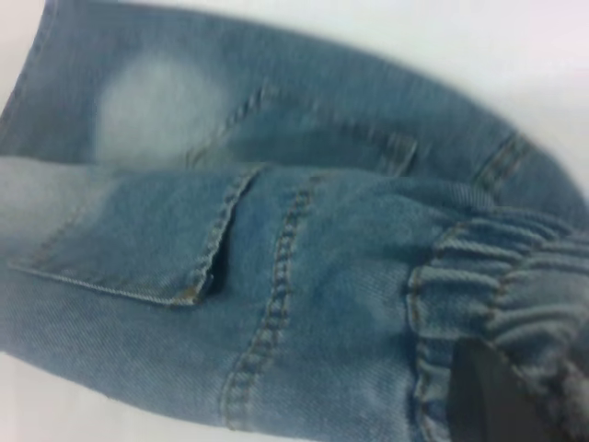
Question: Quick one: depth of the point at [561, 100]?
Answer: It's 22.6 cm away.

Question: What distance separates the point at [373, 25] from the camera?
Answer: The point at [373, 25] sits about 28.2 cm away.

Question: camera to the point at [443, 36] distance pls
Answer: It's roughly 26.0 cm from the lens.

